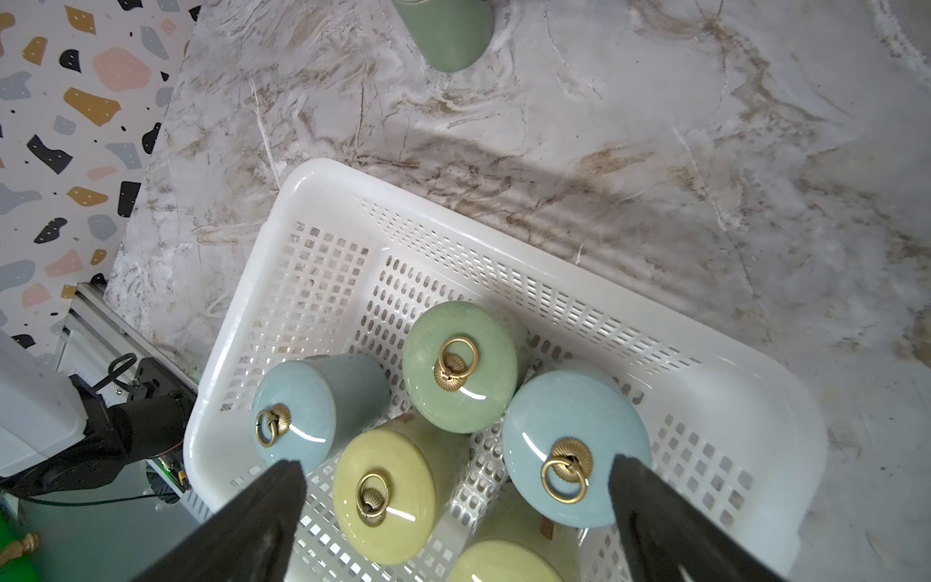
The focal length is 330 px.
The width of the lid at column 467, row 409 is 3 inches.
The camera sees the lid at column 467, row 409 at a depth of 8 inches.
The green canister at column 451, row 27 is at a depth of 11 inches.
